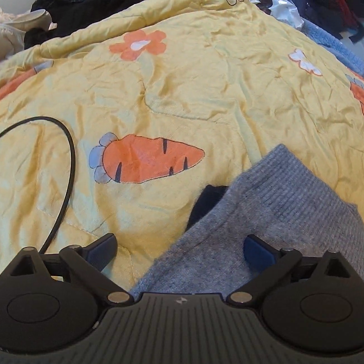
The camera sees the yellow quilt at (183, 98) at a depth of 20.8 cm.
From where the picture was taken, point (103, 82) is about 21.7 cm away.
Between point (182, 60) and point (63, 143), the nearer to the camera turns out to be point (63, 143).
Seen from the camera, point (234, 67) lies at a depth of 23.5 cm.
The real-world distance between point (97, 38) and point (182, 60) is approximately 17.5 cm.
The actual distance between point (63, 143) and the yellow quilt at (183, 98) is close to 13.0 cm.
Point (97, 38) sits 27.6 cm from the camera.
